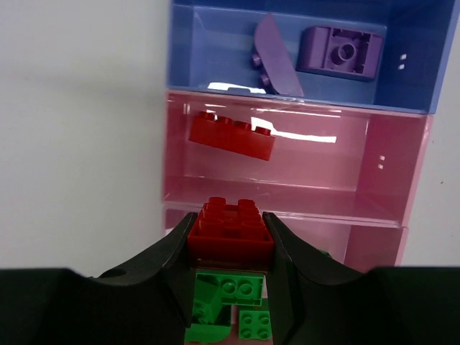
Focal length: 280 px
1. Would turning the camera left reduce the error in centring the purple lego at pixel (336, 52)?
no
2. If this camera image were flipped horizontally once, which side of the red lego at pixel (223, 133) would the purple lego at pixel (336, 52) be on: right or left?
left
